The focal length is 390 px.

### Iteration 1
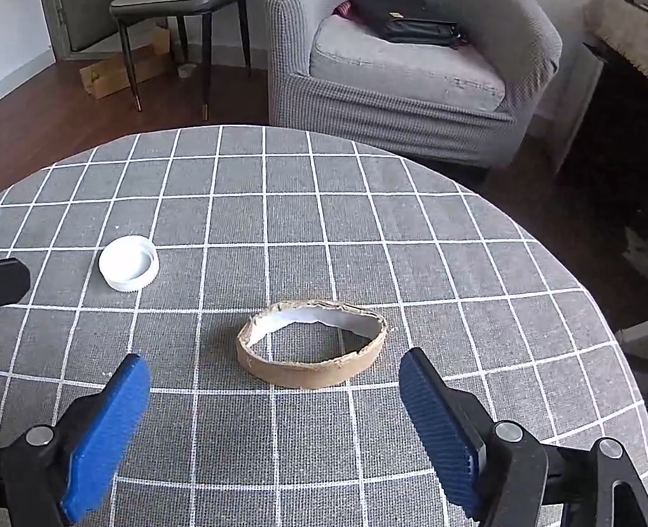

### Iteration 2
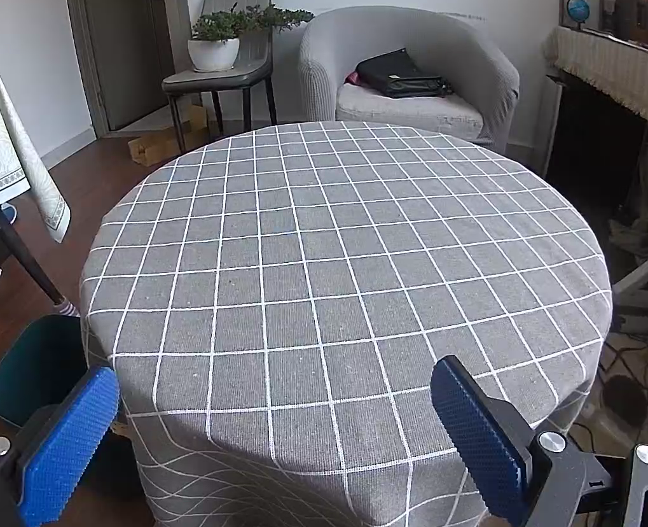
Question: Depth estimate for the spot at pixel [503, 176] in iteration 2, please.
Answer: 41.3 centimetres.

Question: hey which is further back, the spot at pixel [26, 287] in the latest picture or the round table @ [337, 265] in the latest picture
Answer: The spot at pixel [26, 287] in the latest picture.

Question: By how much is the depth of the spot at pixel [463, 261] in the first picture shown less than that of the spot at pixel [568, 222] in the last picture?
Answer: 12.3 centimetres.

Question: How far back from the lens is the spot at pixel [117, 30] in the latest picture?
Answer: 203.0 centimetres.

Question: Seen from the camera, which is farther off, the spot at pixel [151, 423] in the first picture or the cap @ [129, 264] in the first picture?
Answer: The cap @ [129, 264] in the first picture.

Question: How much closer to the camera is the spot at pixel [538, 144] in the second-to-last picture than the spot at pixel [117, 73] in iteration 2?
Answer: 80.1 centimetres.

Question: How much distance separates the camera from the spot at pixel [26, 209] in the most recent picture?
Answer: 146.8 centimetres.

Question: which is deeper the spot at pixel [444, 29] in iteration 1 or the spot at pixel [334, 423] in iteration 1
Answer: The spot at pixel [444, 29] in iteration 1.

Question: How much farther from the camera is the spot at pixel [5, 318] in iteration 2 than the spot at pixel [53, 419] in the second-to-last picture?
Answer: 77.4 centimetres.

